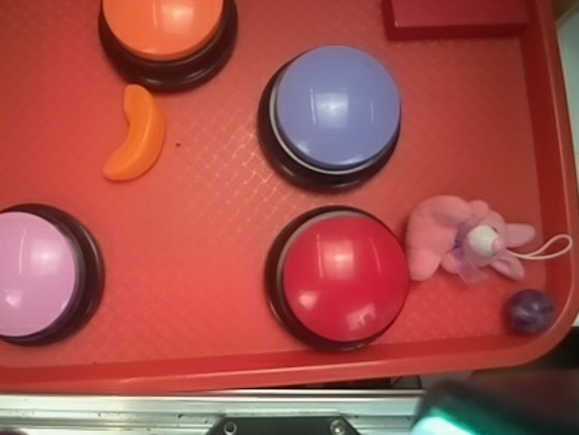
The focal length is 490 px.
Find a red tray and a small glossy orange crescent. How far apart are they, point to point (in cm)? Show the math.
Red tray: at (219, 324), depth ~ 30.5 cm
Small glossy orange crescent: at (137, 135), depth ~ 29.2 cm
Offset across the image ~ 12.5 cm
Depth offset = 30.5 - 29.2 = 1.3 cm
Total distance = sqrt(offset across the image**2 + depth offset**2) = sqrt(12.5**2 + 1.3**2) = 12.6 cm
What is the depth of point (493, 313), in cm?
30.7
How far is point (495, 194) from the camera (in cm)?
31.2
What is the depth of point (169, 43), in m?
0.275
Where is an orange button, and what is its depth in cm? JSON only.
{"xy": [166, 6], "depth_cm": 27.1}
